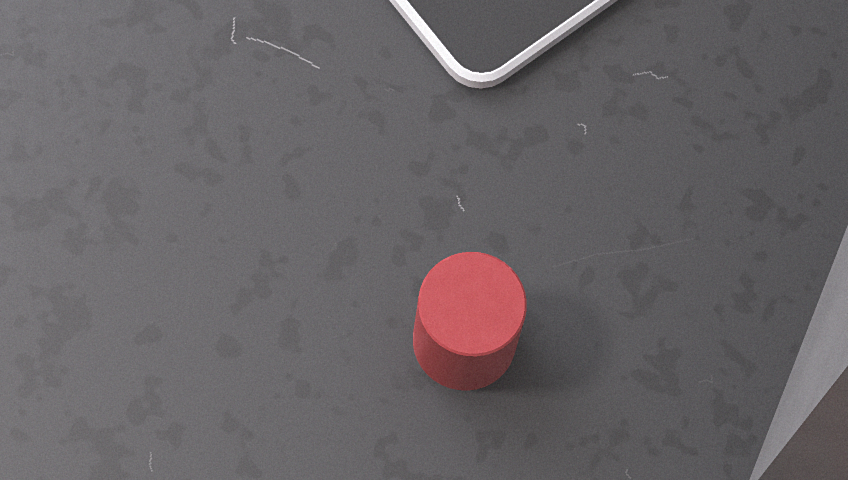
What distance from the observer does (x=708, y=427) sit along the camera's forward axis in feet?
2.240

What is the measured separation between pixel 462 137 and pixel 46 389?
0.132 meters

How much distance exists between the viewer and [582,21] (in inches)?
28.01

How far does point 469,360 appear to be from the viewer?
653 mm

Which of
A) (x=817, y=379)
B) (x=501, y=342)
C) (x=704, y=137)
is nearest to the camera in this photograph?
(x=817, y=379)

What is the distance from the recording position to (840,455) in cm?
60.4

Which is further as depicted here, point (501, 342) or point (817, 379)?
point (501, 342)

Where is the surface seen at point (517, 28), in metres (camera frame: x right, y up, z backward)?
(0.026, 0.058, -0.706)

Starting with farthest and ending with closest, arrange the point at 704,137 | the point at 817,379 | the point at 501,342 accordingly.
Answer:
the point at 704,137, the point at 501,342, the point at 817,379

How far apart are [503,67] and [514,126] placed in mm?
17

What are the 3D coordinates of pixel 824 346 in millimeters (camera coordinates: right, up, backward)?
(97, -26, -619)

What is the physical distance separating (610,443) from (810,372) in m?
0.072

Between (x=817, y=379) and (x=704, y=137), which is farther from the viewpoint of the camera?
(x=704, y=137)

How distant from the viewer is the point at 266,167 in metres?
0.699

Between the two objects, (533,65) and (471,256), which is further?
(533,65)

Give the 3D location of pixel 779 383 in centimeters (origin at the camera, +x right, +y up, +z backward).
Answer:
(9.5, -3.8, -68.7)

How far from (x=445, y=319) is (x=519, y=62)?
9.0 cm

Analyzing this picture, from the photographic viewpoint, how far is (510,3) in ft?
2.324

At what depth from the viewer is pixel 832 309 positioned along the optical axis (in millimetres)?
639

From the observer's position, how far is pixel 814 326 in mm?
673

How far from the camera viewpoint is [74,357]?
68.1 centimetres

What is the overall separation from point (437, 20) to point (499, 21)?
0.017m
